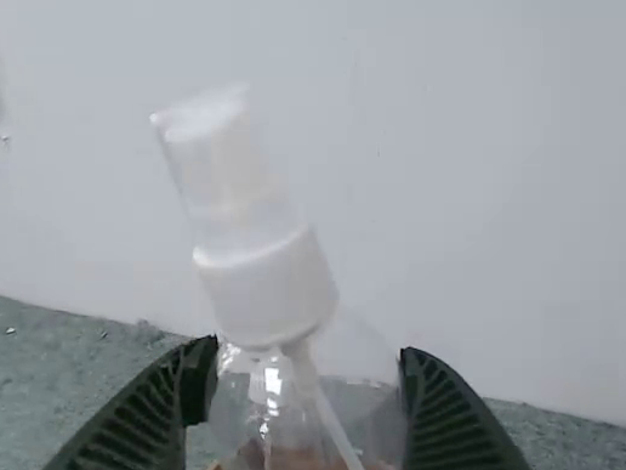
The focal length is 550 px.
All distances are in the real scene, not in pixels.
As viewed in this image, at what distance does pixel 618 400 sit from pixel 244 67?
13.32 inches

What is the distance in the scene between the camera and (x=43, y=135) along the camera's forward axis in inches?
19.49

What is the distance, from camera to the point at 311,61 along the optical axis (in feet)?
1.20

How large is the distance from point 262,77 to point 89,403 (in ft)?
0.94

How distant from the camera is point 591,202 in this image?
0.33m

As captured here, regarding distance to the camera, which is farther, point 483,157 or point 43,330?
point 43,330

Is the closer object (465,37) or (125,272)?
(465,37)

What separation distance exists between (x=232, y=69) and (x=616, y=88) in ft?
0.80

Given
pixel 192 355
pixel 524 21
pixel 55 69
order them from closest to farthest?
pixel 192 355
pixel 524 21
pixel 55 69

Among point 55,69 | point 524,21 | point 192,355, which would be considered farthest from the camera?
point 55,69

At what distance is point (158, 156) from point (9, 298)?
0.991 ft

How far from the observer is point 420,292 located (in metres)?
0.40

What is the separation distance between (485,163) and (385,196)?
7.0 centimetres

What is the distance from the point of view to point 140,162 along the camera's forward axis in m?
0.46

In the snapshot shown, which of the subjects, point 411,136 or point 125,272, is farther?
point 125,272

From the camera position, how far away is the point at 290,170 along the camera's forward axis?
1.322 feet

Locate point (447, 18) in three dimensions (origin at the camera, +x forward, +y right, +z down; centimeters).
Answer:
(32.4, 7.8, -12.6)

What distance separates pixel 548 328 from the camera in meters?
0.37

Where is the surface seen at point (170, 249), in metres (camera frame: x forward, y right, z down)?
(0.482, -0.126, 0.013)

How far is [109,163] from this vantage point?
47.4 cm

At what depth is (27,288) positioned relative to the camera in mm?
588

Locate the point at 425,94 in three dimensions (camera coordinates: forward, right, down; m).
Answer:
(0.344, 0.070, -0.087)

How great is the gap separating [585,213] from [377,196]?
0.13 metres
